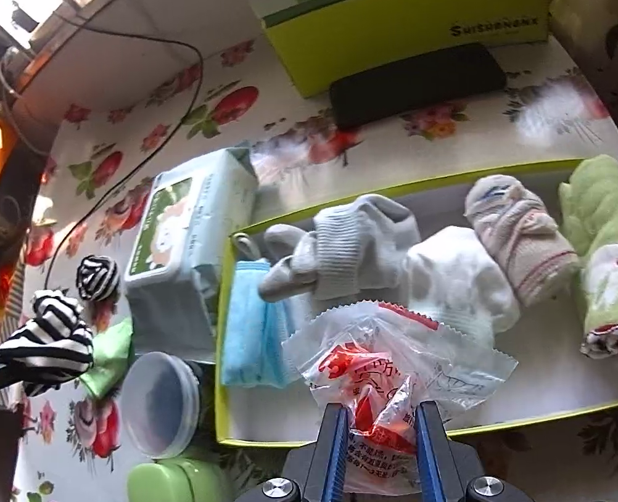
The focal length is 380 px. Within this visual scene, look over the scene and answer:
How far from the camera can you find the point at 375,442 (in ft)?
0.336

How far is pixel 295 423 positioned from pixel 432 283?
0.130m

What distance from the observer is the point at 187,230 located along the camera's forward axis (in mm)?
265

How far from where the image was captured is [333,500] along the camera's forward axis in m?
0.072

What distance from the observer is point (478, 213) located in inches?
8.18

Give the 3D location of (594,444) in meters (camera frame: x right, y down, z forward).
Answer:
(0.159, 0.105, 0.147)

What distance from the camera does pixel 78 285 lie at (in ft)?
1.281

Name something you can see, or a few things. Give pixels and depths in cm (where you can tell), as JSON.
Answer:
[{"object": "blue mask", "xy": [255, 329], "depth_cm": 23.9}, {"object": "clear round lid", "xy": [156, 409]}, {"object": "green cloth", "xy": [613, 261], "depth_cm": 14.7}, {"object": "green container", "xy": [169, 489], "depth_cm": 18.7}]

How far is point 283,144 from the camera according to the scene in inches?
14.41

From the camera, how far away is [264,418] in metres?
0.242

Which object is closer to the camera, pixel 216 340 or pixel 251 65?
pixel 216 340

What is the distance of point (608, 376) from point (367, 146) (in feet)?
0.839

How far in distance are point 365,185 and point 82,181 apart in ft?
1.657

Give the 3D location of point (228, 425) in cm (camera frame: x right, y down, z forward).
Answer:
(-5.6, 11.0, 22.5)

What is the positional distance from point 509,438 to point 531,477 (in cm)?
2.8

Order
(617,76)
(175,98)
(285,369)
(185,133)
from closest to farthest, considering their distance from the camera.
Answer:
(285,369), (617,76), (185,133), (175,98)

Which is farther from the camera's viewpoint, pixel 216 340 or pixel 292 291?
pixel 216 340

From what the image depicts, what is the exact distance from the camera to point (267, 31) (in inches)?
12.52
